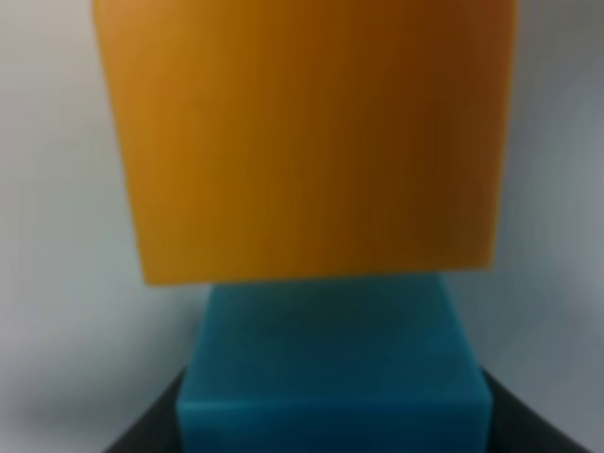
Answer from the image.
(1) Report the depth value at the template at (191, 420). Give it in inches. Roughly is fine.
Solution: No template in view, so I can't say.
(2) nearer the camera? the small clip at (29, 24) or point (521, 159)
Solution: I can't tell, because I don't see any small clip.
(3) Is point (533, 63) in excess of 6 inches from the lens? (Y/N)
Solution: N
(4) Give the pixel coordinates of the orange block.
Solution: (311, 141)
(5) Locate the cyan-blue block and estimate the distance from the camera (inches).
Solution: (331, 368), 4 inches
